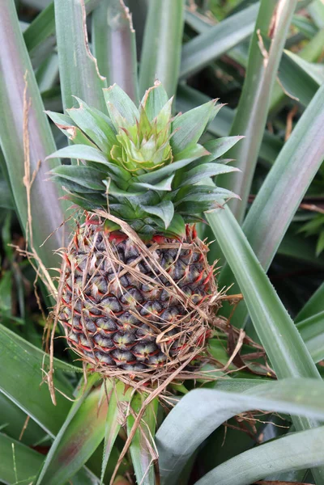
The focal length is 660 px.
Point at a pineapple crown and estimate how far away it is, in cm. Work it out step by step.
Position in the image: (142, 161)
Opposite edges: (49, 115), (233, 195)
Apparent size = √((233 - 49)² + (195 - 115)²) = 201 px
Physical size ≈ 15.8 cm
Distance = focal length · physical size / apparent size = 660 · 15.8 / 201 = 51.9 cm
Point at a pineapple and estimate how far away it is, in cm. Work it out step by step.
Position in the image: (138, 232)
Opposite edges: (138, 377), (157, 82)
Apparent size = √((157 - 138)² + (377 - 82)²) = 296 px
Physical size ≈ 23.8 cm
Distance = focal length · physical size / apparent size = 660 · 23.8 / 296 = 53.1 cm
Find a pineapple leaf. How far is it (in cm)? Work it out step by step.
Position in the image: (173, 166)
Opposite edges: (139, 181), (204, 149)
Apparent size = √((204 - 139)² + (181 - 149)²) = 72 px
Physical size ≈ 5.4 cm
Distance = focal length · physical size / apparent size = 660 · 5.4 / 72 = 49.5 cm
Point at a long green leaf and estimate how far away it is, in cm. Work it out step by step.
Position in the image: (262, 300)
Opposite edges: (216, 211), (300, 376)
Apparent size = √((300 - 216)² + (376 - 211)²) = 185 px
Physical size ≈ 15.4 cm
Distance = focal length · physical size / apparent size = 660 · 15.4 / 185 = 54.9 cm
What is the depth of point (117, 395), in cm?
56.6
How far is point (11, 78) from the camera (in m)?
0.64
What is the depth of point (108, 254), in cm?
51.8
